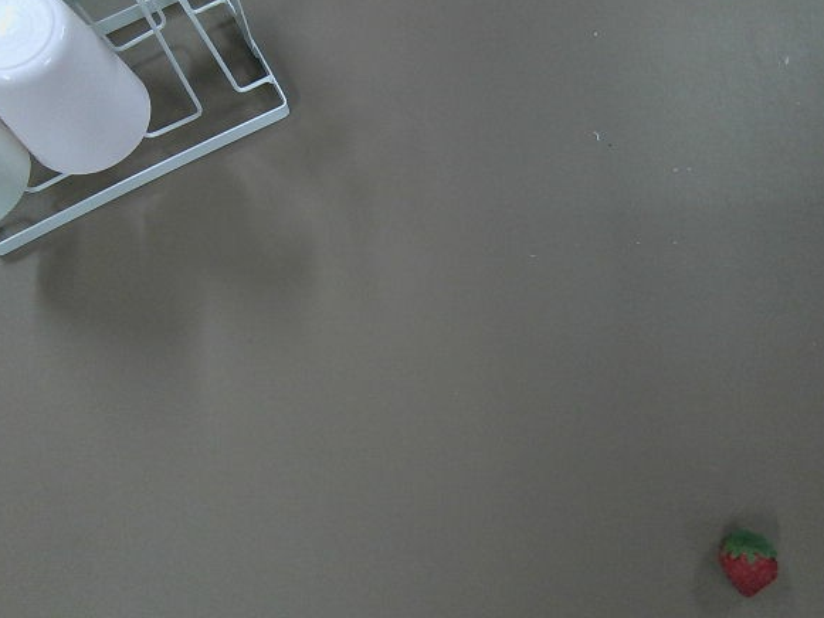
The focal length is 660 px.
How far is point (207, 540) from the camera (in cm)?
40.0
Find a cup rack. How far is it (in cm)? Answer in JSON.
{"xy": [58, 199], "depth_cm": 45.7}
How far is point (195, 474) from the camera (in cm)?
41.1
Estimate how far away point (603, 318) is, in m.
0.442
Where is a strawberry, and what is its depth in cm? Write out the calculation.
Location: (746, 553)
Edges: (727, 574), (770, 544)
Size in the image = √((770 − 727)² + (574 − 544)²) = 52 px
Actual size ≈ 3.2 cm
Distance = focal length × actual size / size in the image = 660 × 3.2 / 52 = 40.6 cm
